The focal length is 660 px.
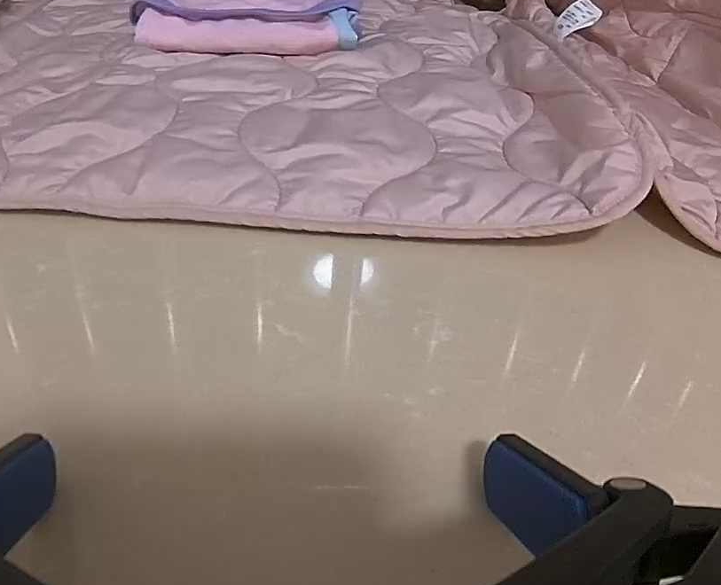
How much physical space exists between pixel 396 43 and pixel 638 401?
11.99 inches

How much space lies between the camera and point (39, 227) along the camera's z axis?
23.3 cm

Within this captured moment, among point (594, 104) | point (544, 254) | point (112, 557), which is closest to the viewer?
point (112, 557)

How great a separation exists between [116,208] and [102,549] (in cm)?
14.2

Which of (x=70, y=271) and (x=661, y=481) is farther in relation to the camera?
(x=70, y=271)

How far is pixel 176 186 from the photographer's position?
24.9 cm

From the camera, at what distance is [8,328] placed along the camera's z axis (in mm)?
188

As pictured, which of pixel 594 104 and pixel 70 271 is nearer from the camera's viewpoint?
pixel 70 271

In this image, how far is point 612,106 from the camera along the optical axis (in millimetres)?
285

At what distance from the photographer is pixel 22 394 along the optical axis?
0.17 meters

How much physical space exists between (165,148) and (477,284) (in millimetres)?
144

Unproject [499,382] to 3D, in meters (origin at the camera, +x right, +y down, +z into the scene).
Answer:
(0.041, 0.026, 0.189)

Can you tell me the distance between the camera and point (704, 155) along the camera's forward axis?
1.040 ft

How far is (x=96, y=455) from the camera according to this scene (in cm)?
15.5

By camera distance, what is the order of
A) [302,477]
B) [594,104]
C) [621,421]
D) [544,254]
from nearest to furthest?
1. [302,477]
2. [621,421]
3. [544,254]
4. [594,104]

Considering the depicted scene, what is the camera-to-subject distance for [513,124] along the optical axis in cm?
32.0

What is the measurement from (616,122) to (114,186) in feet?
0.71

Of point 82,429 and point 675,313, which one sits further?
point 675,313

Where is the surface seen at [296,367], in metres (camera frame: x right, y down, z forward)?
(-0.018, 0.021, 0.188)

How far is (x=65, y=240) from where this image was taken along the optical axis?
22.6 cm

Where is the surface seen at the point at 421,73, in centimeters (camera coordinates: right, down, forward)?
(3.8, -12.8, 37.4)

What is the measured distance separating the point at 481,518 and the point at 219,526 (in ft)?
0.20

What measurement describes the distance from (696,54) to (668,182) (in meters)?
0.20
